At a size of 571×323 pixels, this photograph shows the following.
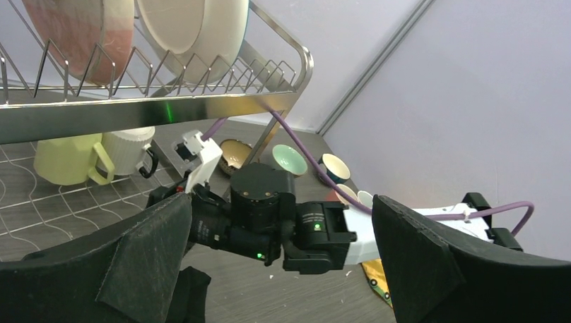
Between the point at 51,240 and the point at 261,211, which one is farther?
the point at 51,240

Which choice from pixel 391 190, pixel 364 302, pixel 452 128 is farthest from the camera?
pixel 391 190

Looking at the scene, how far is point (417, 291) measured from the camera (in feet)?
0.321

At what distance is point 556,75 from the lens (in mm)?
732

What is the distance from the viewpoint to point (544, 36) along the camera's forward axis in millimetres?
754

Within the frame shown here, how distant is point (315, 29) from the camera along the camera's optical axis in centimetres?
89.1

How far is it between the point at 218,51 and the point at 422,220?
262 mm

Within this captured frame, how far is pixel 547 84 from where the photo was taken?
0.743 meters

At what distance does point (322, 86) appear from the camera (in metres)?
1.079

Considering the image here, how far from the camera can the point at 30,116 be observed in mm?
182

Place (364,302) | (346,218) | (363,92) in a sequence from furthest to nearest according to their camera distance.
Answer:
(363,92), (364,302), (346,218)

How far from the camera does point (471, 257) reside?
0.071m

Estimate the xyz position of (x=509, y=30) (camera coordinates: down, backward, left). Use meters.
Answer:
(-0.350, -0.808, -0.600)

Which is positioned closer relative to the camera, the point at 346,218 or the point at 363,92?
the point at 346,218

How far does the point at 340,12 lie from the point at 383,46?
0.251 m

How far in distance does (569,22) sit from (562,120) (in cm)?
23.6

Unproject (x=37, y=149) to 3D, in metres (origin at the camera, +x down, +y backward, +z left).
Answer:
(-0.019, -0.461, 0.377)

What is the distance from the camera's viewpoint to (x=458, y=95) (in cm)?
89.3

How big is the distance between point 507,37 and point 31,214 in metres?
1.111

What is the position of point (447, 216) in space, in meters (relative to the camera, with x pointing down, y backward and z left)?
(0.069, -0.375, -0.201)

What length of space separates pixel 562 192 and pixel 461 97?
1.129 feet

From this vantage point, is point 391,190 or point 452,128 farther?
point 391,190

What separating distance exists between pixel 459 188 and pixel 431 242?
3.002 ft
